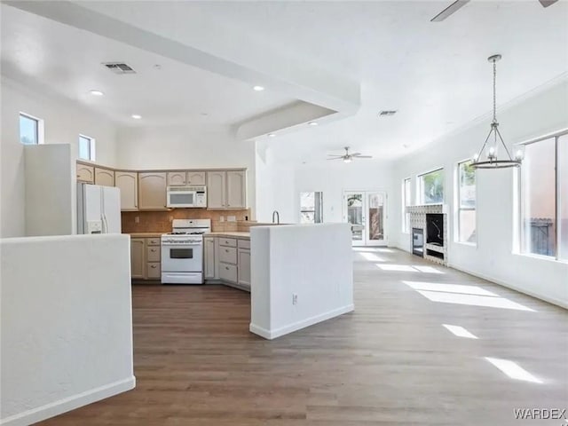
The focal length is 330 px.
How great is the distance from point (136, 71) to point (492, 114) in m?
5.70

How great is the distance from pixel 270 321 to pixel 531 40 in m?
3.85

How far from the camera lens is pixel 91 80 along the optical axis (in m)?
4.25

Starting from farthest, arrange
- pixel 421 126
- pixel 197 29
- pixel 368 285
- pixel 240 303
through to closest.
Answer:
pixel 421 126 > pixel 368 285 > pixel 240 303 > pixel 197 29

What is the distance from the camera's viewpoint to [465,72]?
399 centimetres

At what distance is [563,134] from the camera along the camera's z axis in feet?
14.3

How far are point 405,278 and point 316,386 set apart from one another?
14.2ft

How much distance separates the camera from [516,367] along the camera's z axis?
2.66 metres

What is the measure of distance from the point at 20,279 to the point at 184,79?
3142 mm

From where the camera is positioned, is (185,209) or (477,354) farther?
(185,209)

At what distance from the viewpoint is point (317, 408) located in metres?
2.14

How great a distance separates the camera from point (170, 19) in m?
2.60

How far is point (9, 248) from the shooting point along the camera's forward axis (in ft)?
6.32

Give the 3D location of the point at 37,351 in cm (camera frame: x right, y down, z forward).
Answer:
(-155, 87, 204)

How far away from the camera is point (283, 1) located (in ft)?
8.54

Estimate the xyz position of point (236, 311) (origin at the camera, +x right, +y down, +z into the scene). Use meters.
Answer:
(-0.63, 1.30, 4.30)

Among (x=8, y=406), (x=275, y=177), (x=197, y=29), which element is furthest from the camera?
(x=275, y=177)

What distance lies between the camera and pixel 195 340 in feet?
10.8

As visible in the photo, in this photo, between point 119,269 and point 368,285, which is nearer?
point 119,269

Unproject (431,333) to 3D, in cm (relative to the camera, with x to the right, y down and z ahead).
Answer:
(156, 127, 342)

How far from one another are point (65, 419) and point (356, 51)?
3961 mm

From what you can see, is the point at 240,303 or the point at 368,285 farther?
the point at 368,285

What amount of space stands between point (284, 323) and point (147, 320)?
5.69 feet
